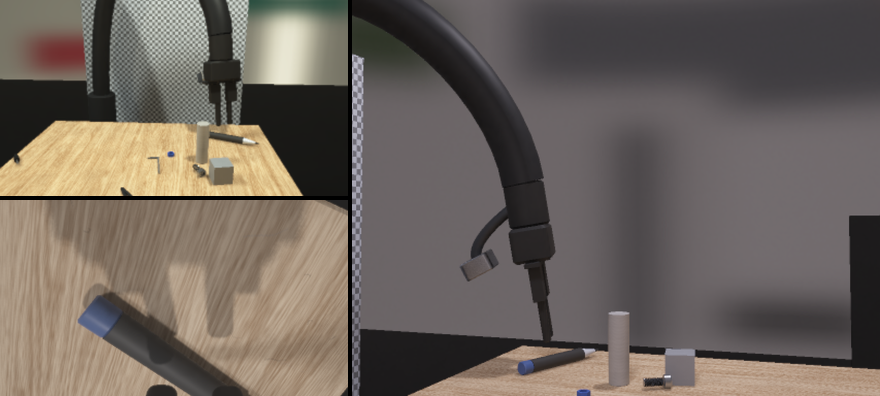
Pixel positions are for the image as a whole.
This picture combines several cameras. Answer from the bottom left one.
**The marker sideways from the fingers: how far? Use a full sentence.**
The side-to-side move that centers the gripper on the marker is 1.8 cm left.

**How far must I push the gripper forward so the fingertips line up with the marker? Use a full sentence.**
The fingertips would draw even with the marker after a forward move of 1.7 cm.

